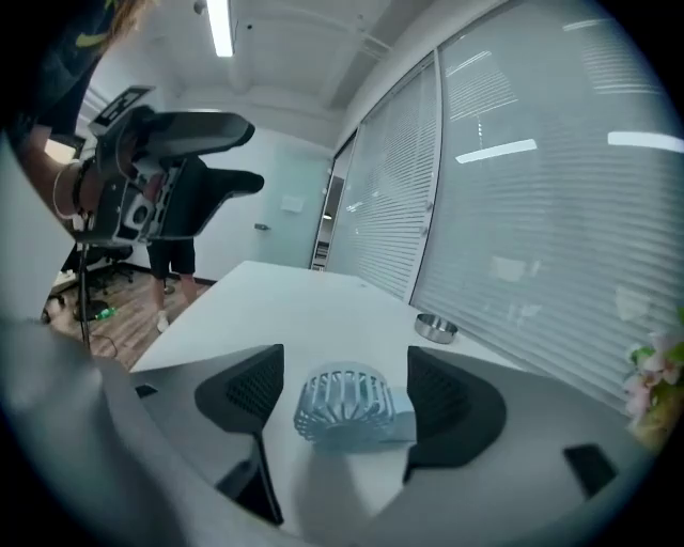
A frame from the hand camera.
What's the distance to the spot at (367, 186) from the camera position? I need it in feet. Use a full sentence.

The estimated depth of the spot at (367, 186) from the camera is 3.4 ft.

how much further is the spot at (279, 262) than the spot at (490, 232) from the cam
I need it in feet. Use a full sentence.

From the viewpoint, the spot at (279, 262) is farther than the spot at (490, 232) by approximately 5.7 ft.

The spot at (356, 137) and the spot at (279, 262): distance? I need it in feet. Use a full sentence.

A string stretched from the spot at (356, 137) to the spot at (279, 262) would measure 5.7 ft.

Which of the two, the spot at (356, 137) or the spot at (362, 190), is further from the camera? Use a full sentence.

Seen from the camera, of the spot at (356, 137) and the spot at (362, 190) the further one is the spot at (356, 137).

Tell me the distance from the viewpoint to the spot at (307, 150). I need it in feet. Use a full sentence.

Measured from the camera, the spot at (307, 150) is 6.3 ft away.

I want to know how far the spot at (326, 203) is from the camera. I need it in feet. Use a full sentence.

Measured from the camera, the spot at (326, 203) is 7.0 ft away.

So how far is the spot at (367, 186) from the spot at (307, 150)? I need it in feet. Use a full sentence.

The distance separating the spot at (367, 186) and the spot at (307, 150) is roughly 5.1 ft.

